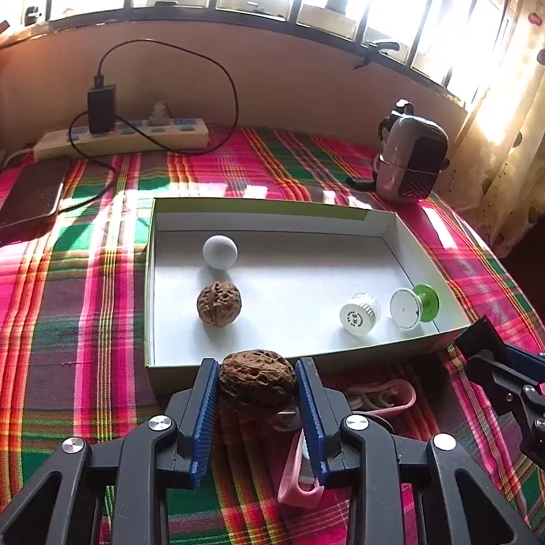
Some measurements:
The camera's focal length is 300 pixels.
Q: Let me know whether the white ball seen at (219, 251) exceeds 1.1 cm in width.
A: yes
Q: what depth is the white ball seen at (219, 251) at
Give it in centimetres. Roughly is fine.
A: 21 cm
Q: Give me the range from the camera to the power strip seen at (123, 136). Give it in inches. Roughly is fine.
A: 13 in
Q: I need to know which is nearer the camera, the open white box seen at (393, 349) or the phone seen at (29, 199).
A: the open white box
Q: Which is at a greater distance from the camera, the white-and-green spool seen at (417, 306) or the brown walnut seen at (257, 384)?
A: the white-and-green spool
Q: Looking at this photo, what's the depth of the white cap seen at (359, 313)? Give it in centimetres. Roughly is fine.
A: 20 cm
